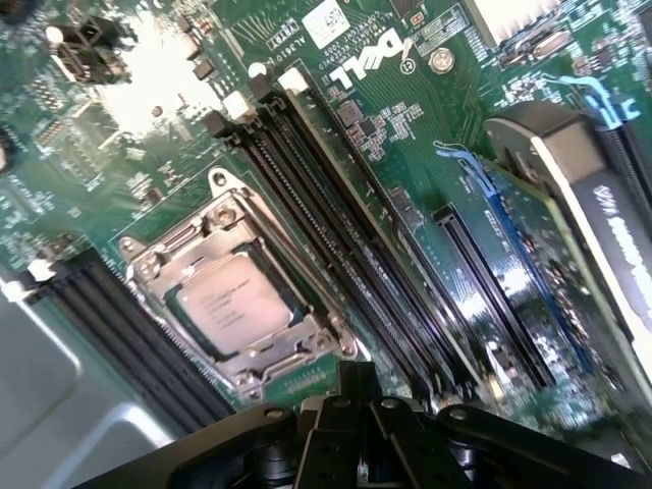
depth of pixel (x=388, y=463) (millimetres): 88
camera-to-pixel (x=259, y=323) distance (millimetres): 177
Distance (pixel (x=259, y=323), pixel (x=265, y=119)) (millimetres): 86
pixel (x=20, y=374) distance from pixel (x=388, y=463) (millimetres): 176
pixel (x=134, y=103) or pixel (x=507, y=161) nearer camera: pixel (x=507, y=161)
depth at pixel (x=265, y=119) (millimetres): 147
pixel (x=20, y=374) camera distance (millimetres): 178
